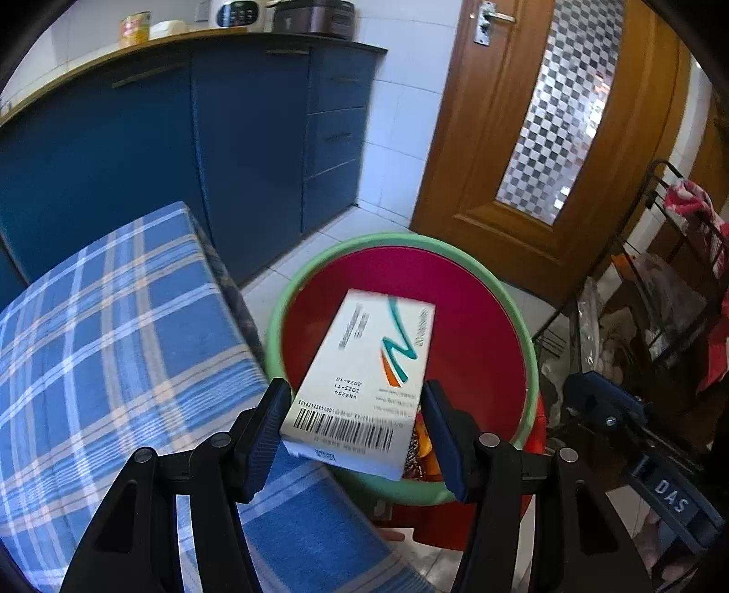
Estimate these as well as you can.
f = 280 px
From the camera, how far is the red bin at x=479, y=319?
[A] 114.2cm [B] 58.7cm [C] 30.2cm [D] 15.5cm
[C]
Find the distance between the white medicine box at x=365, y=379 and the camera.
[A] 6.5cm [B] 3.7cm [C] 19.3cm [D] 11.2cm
[D]
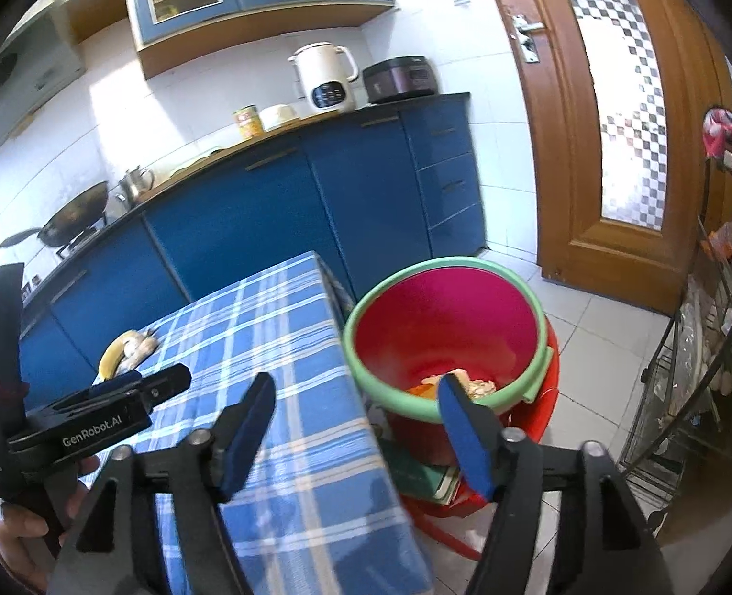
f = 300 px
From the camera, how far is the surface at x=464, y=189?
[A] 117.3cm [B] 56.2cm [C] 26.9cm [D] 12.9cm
[A]
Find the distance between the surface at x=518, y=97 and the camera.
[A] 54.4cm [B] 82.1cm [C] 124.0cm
[B]
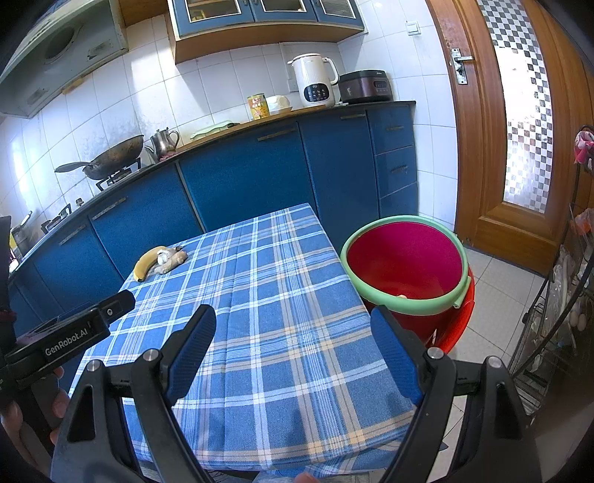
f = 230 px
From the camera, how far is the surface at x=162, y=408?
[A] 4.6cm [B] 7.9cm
[A]
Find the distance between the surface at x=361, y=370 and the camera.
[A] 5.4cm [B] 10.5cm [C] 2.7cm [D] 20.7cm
[D]
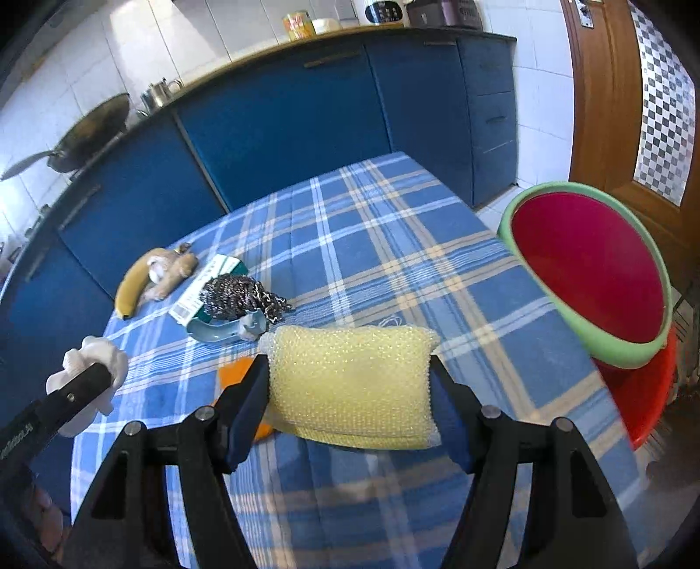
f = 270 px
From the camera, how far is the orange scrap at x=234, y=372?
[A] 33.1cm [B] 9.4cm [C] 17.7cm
[C]
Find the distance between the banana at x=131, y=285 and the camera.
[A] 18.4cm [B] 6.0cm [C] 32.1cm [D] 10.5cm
[C]
